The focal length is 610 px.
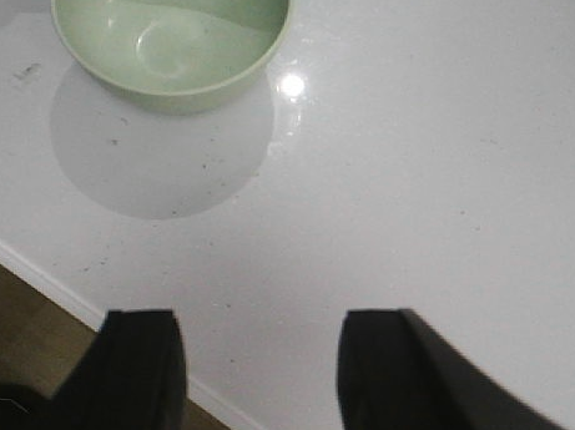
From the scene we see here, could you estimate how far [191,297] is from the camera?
33.6 centimetres

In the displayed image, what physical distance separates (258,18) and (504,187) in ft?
0.59

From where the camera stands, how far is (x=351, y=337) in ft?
0.34

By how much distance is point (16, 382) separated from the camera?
0.98m

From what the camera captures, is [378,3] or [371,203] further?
[378,3]

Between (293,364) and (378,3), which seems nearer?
(293,364)

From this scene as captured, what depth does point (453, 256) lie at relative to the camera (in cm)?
36.0

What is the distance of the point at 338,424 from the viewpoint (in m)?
0.32

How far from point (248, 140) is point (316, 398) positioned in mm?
152

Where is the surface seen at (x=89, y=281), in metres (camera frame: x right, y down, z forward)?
(-0.109, 0.036, 0.333)

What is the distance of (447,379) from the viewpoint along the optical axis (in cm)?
8.9

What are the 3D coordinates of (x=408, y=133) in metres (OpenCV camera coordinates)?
(0.074, -0.050, 0.384)

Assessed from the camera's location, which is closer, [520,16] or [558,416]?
[558,416]

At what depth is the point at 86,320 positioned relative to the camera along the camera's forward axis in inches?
12.84

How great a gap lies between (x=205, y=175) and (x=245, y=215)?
0.112ft

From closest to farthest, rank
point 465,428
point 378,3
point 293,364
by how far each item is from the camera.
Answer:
1. point 465,428
2. point 293,364
3. point 378,3

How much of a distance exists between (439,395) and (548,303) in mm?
295

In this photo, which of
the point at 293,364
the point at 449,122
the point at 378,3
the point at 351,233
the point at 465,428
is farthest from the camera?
the point at 378,3

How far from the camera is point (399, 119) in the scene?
38.7 cm

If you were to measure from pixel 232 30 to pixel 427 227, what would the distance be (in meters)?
0.17

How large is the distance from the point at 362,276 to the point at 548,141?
0.488 ft

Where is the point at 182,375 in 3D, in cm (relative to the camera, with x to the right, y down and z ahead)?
(-1.9, 2.9, 11.2)

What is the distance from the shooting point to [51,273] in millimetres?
332
